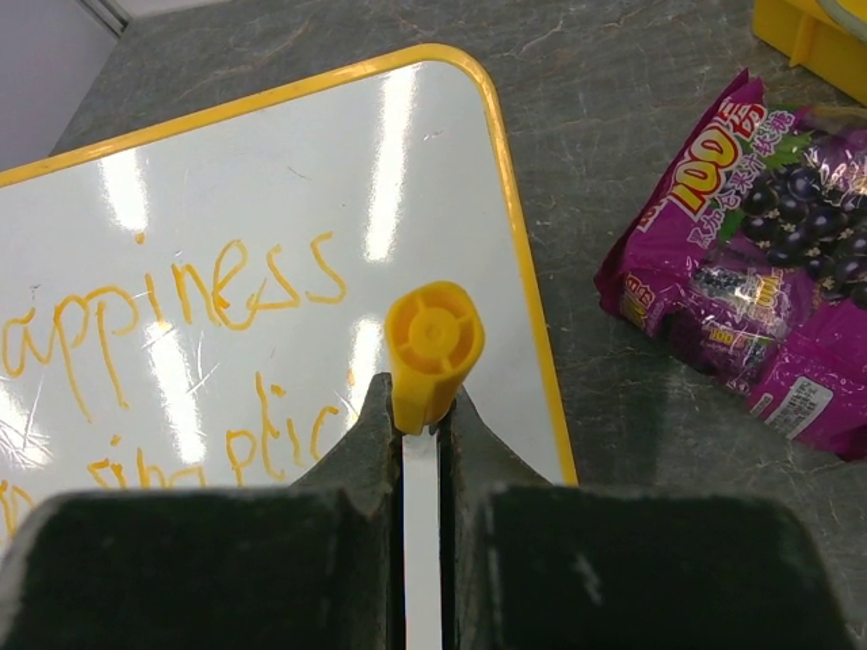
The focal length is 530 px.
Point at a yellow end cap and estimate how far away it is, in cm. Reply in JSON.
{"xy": [435, 335], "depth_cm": 6.8}
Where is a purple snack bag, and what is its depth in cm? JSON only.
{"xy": [738, 267], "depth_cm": 23.2}
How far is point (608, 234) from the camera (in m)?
0.330
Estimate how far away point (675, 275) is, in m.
0.235
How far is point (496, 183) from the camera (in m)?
0.191
